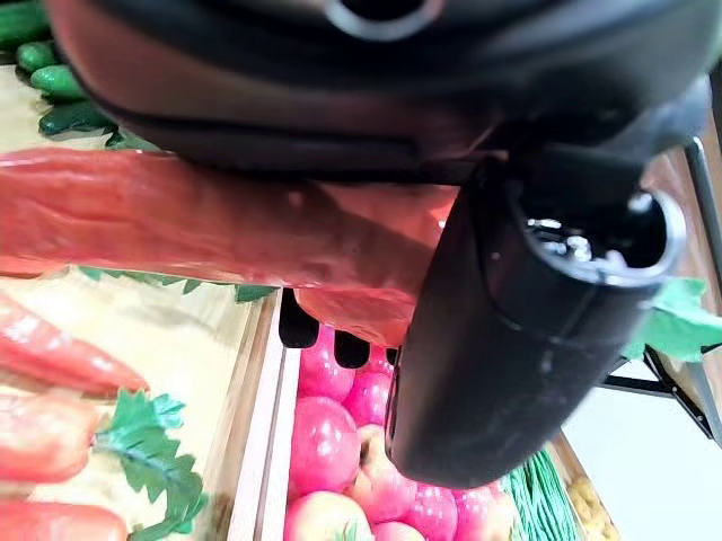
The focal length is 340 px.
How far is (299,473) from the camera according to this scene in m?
0.235

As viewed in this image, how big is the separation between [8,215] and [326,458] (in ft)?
0.737

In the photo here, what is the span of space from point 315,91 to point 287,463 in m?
0.214

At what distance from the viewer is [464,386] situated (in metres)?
0.069

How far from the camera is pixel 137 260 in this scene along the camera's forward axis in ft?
0.260

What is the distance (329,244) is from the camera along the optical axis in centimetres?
7.6

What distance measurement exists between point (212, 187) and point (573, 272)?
0.070 meters

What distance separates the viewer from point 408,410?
8.4 cm

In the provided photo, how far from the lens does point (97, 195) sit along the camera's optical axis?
71mm

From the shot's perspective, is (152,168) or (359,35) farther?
(152,168)

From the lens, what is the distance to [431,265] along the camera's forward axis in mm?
71

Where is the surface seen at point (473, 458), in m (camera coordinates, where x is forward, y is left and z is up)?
(0.082, -0.022, -0.041)

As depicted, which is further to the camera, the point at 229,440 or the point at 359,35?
the point at 229,440

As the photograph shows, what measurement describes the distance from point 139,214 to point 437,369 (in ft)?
0.232

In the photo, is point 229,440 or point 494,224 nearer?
point 494,224

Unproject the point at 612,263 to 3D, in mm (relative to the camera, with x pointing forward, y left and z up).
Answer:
(54, -37, 3)

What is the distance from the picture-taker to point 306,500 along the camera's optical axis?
21.5 cm
